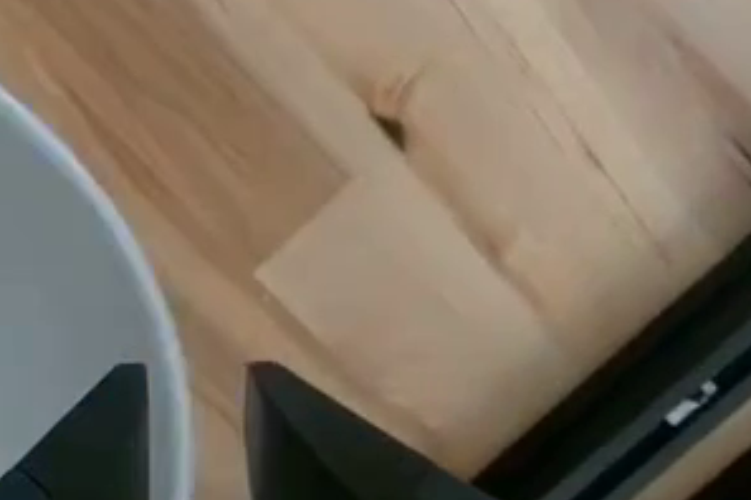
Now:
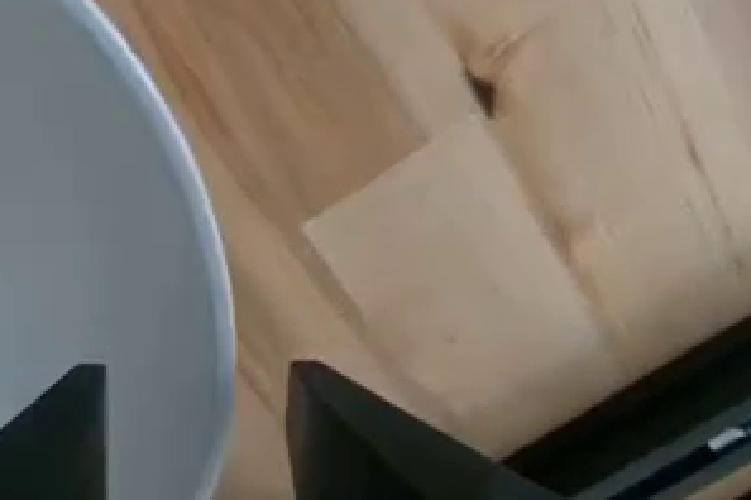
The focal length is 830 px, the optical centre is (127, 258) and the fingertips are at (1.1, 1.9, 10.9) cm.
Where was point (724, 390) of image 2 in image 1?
[669, 367]
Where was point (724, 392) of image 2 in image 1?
[668, 371]
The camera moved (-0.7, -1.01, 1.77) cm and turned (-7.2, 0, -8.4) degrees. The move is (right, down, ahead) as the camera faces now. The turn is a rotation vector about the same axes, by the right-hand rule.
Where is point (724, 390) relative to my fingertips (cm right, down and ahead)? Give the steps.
Match in image 1: (669, 367)
Lens distortion: small
Corrected for the turn = (669, 367) rotated by (7.2, 0, 8.4) degrees = (647, 339)
Parallax in x = 647 - 724 = -77 px
Pixels from centre = 647 - 127 = 520 px
Depth = (focal length * move right - pixels from centre * move ahead) / parallax = (830 * (-0.7) - 520 * 1.77) / (-77) = (-581 - 920.4) / (-77) = -1501.4 / (-77) = 19.5 cm
Right of the camera ≈ 14.2 cm
Down from the camera ≈ 3.1 cm
Offset = (right, down, depth) - fingertips = (14.2, 3.1, 19.5) - (1.1, 1.9, 10.9) = (13.1, 1.2, 8.6) cm
Would closing now pinch that exact spot? no
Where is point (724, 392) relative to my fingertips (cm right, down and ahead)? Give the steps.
Match in image 1: (668, 371)
Lens distortion: small
Corrected for the turn = (668, 371) rotated by (7.2, 0, 8.4) degrees = (646, 343)
Parallax in x = 646 - 724 = -78 px
Pixels from centre = 646 - 127 = 519 px
Depth = (focal length * move right - pixels from centre * move ahead) / parallax = (830 * (-0.7) - 519 * 1.77) / (-78) = (-581 - 918.63) / (-78) = -1499.63 / (-78) = 19.2 cm
Right of the camera ≈ 14.0 cm
Down from the camera ≈ 3.2 cm
Offset = (right, down, depth) - fingertips = (14.0, 3.2, 19.2) - (1.1, 1.9, 10.9) = (12.9, 1.3, 8.3) cm
Would closing now pinch that exact spot? no
